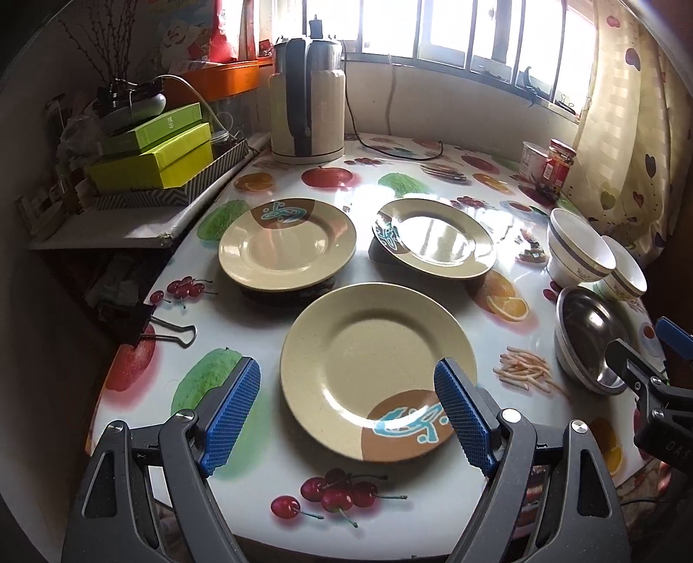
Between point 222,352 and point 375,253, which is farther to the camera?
point 375,253

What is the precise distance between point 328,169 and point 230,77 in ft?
1.023

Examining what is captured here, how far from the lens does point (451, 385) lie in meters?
0.092

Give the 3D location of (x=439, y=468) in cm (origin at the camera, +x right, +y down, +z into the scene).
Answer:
(6.6, 12.3, 14.5)

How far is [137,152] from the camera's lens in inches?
11.47

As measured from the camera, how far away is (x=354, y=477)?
144mm

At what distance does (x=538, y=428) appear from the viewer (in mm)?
62

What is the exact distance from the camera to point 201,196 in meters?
0.381

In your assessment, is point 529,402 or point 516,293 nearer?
point 529,402

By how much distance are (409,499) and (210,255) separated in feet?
0.999

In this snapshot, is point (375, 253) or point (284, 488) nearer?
point (284, 488)

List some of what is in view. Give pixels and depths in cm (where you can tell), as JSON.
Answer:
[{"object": "table", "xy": [390, 182], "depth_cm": 39.7}, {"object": "steel bowl", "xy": [594, 338]}]

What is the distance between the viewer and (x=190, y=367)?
0.625 ft

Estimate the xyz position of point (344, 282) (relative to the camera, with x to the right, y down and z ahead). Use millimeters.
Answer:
(0, -8, 256)

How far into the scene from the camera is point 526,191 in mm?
444

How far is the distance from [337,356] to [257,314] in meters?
0.083

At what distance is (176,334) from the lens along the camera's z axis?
0.688ft

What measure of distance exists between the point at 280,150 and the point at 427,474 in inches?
20.15
